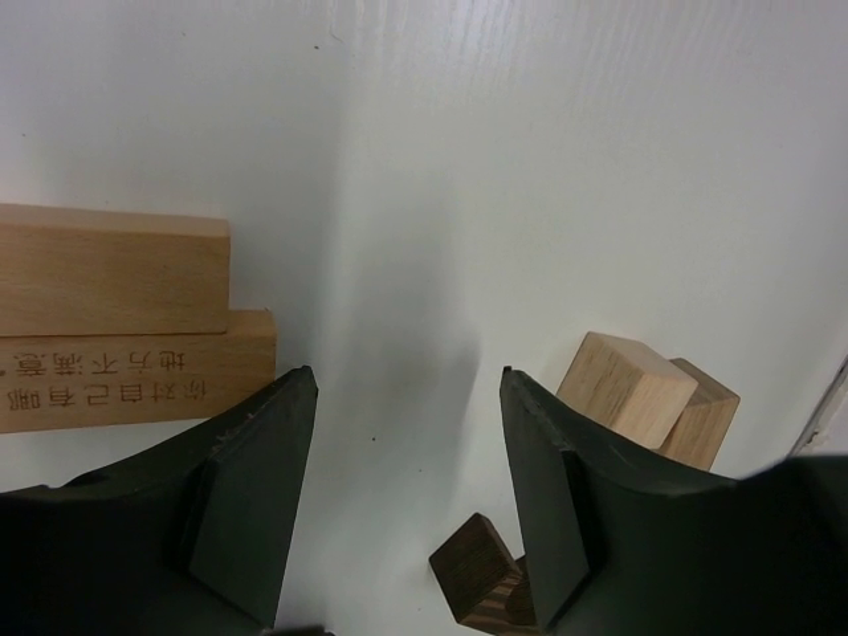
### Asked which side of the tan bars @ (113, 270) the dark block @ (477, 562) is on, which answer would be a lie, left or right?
left

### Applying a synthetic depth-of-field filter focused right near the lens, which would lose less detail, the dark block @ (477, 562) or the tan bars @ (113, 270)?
the tan bars

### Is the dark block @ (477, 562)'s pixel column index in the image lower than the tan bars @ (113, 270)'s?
no

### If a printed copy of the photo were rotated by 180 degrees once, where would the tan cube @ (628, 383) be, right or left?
left

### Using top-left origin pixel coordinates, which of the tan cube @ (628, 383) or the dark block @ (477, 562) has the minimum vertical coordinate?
the tan cube

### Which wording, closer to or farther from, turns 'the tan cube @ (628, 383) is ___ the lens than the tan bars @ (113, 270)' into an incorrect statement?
closer to

